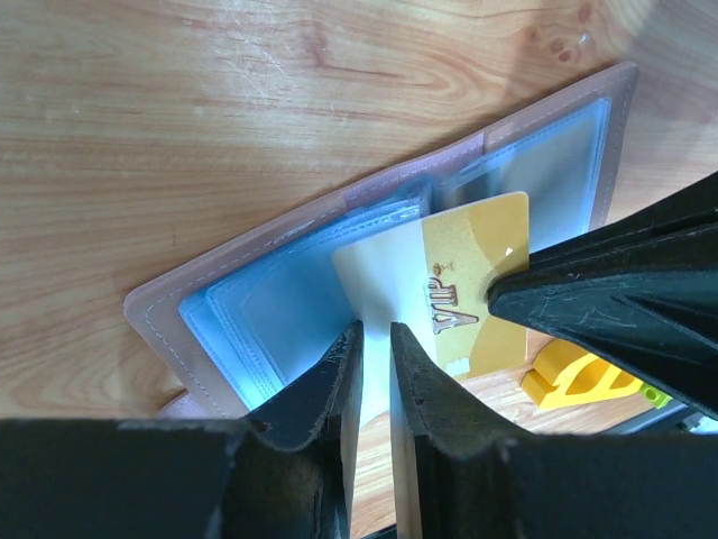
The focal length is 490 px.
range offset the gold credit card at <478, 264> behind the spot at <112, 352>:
2.1 centimeters
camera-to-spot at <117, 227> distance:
10.3 centimeters
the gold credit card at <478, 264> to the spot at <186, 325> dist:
8.2 centimeters
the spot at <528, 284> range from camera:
13.8 centimeters
